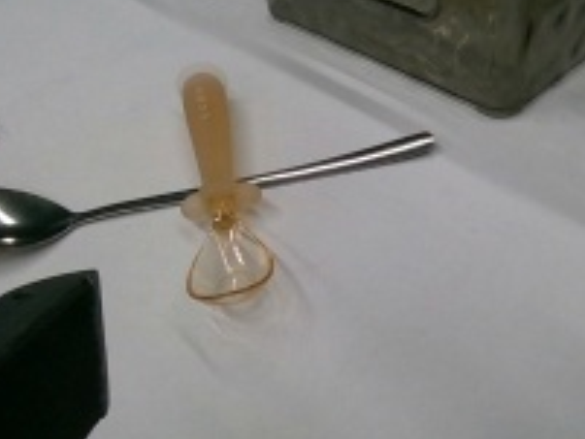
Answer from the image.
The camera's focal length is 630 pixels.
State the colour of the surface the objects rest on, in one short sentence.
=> The surface is white.
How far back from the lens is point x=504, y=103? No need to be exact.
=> About 239 millimetres
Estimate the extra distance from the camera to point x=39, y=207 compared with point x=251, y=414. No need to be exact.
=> About 63 millimetres
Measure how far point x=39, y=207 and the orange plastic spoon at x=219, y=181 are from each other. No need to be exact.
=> About 64 millimetres
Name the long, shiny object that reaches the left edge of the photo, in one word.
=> spoon
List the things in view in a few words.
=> metal spoon, orange plastic utensil, greenish box, black gripper part
